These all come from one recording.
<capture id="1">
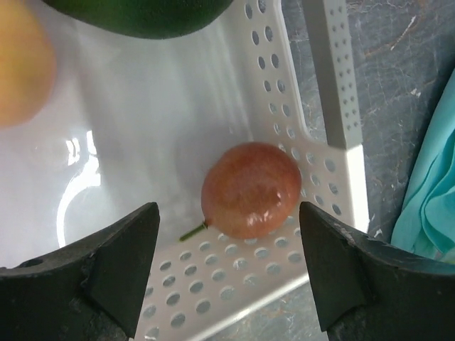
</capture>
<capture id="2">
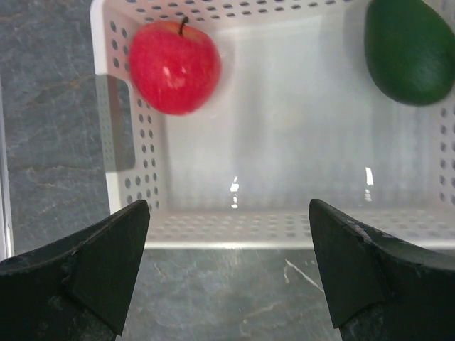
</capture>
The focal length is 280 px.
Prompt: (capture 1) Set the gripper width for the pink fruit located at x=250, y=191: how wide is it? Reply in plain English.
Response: Something like 56 mm.

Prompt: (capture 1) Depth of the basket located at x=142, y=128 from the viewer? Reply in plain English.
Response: That's 177 mm.

